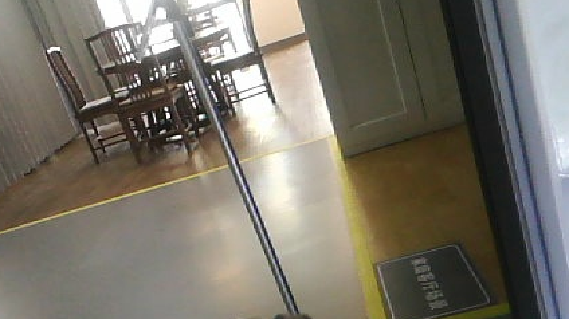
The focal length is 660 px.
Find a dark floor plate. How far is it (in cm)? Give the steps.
Location: (432, 286)
Edge pixels: (383, 297), (477, 272)
Apparent size = √((477 − 383)² + (297 − 272)²) = 97 px
True size ≈ 29.7 cm
Depth = focal length × true size / apparent size = 660 × 29.7 / 97 = 202.1 cm
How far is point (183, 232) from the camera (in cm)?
337.7
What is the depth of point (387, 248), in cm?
243.5
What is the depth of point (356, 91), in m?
3.627
